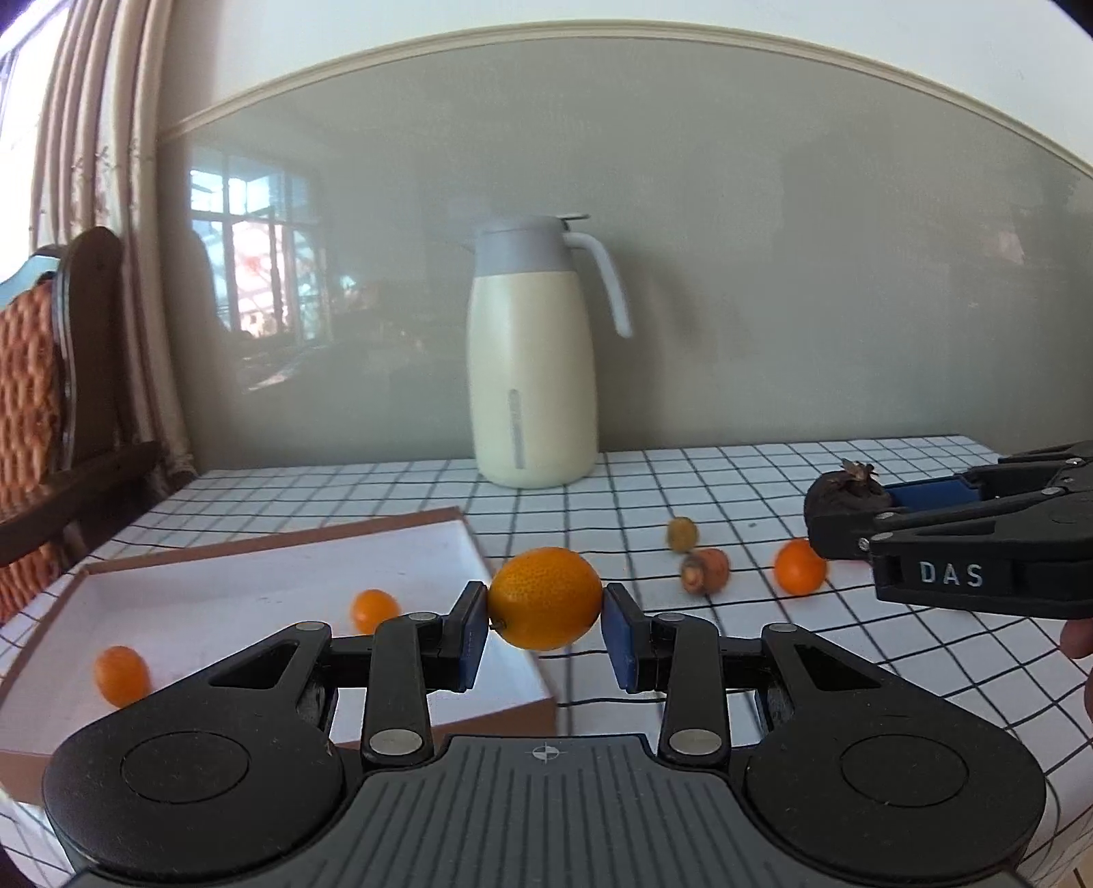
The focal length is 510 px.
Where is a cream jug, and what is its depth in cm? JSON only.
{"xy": [533, 356], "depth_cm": 49.1}
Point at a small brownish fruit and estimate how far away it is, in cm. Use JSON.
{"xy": [682, 533], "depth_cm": 38.6}
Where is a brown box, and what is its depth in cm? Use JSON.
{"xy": [287, 547], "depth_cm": 35.1}
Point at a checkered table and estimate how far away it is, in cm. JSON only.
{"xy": [684, 492], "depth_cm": 50.5}
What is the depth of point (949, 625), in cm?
25.8
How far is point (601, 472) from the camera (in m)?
0.573
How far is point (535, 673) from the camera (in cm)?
21.8
